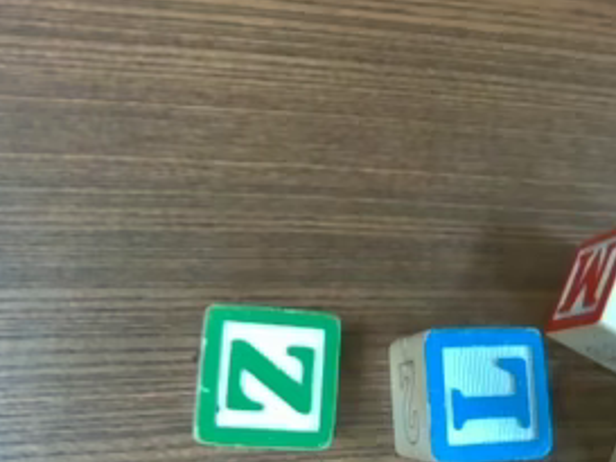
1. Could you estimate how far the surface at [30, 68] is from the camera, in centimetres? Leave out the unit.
20.4
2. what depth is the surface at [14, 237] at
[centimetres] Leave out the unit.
19.1
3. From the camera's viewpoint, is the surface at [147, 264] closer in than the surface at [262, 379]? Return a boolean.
false
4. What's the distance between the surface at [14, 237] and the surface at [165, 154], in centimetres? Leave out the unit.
4.4
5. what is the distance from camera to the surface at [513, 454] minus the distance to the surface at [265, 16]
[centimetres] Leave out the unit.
-5.6
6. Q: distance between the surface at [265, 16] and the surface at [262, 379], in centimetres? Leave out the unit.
11.1
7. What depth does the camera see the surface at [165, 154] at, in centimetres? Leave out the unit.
20.2
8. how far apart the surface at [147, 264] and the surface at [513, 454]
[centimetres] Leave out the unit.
10.3
